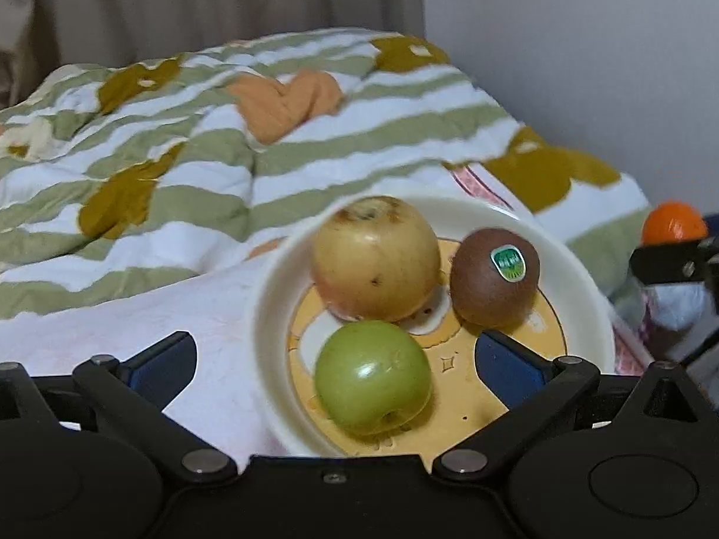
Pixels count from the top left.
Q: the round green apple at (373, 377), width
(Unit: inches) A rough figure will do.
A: 2in
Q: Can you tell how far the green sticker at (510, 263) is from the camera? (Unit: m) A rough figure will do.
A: 0.23m
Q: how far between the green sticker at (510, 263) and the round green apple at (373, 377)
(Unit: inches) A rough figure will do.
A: 4in
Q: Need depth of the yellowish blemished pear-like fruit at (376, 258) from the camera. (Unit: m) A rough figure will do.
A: 0.22m
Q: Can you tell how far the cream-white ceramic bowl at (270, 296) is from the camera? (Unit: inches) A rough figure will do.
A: 10in
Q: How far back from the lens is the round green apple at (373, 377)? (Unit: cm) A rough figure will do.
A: 18cm
